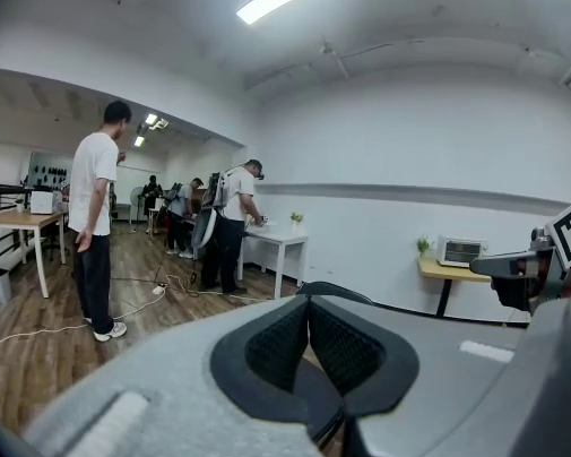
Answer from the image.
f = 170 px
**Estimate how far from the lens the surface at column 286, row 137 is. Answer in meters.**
2.472

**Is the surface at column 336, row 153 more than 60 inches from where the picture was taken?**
Yes

